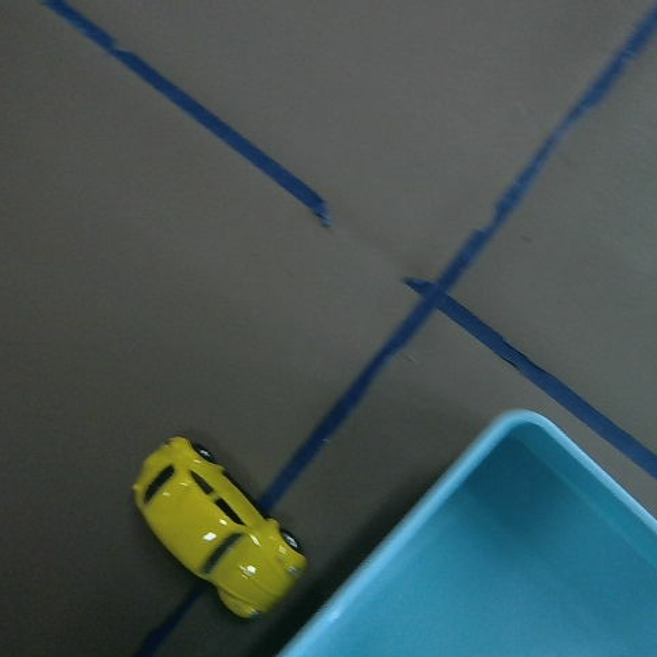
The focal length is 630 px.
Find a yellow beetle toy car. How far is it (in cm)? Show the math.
Location: (193, 507)
Endpoints: (148, 459), (283, 596)
Apparent size = √((283 − 148)² + (596 − 459)²) = 192 px
Real size ≈ 10.6 cm
Depth = focal length × real size ÷ apparent size = 630 × 10.6 ÷ 192 = 34.8 cm
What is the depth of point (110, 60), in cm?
43.0
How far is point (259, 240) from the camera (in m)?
0.393
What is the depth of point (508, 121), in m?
0.378
